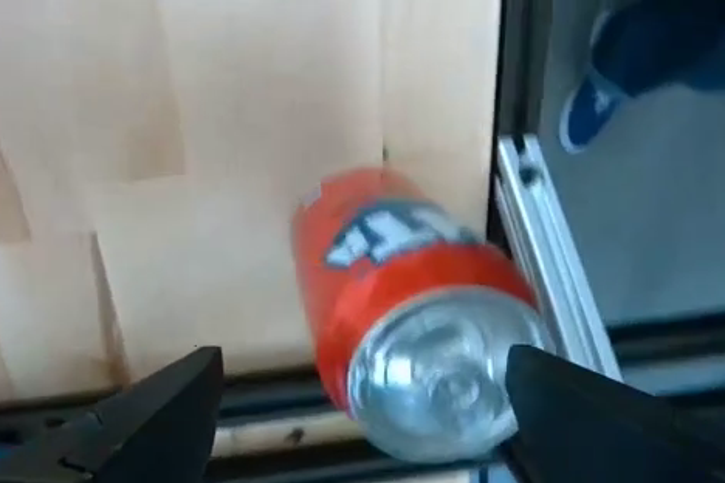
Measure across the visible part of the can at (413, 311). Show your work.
Actual size ≈ 6.1 cm
Endpoints: (330, 395), (483, 242)
Size in the image = sqrt((483 - 330)^2 + (395 - 242)^2) = 216 px
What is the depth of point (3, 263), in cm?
22.6
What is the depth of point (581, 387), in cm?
8.2
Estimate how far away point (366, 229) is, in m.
0.158
